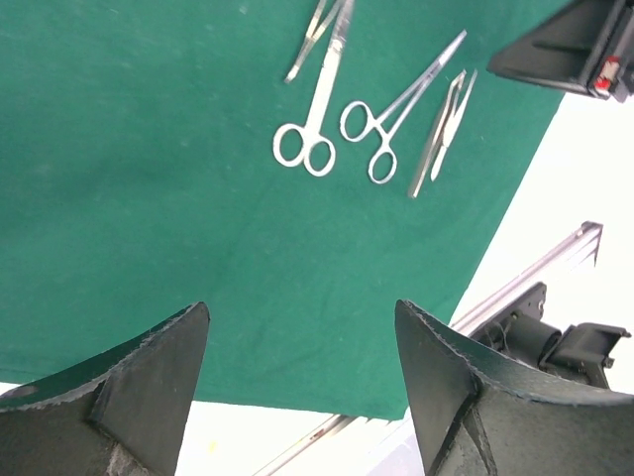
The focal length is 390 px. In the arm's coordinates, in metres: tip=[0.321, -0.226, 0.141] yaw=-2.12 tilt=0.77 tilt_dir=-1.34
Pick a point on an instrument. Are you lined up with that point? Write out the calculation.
Instrument: pixel (414, 91)
Going straight down, the gripper lands at: (196, 225)
Gap right in the image ≈ 0.192 m
Gap up in the image ≈ 0.086 m
Image right, in the arm's axes = (cos(yaw), sin(yaw)) = (cos(-2.12), sin(-2.12)) = (-0.522, -0.853)
Image up, in the arm's axes = (-sin(yaw), cos(yaw)) = (0.853, -0.522)
Move = gap right × image right + gap up × image up = 0.192 × (-0.522, -0.853) + 0.086 × (0.853, -0.522) = (-0.027, -0.209) m
New position = tip + move = (0.321, -0.226) + (-0.027, -0.209) = (0.294, -0.435) m
Length of the move = √((-0.027)² + (-0.209)²) = 0.211 m
Lined up (within 0.02 m)? 0.211 ≥ 0.02, so no
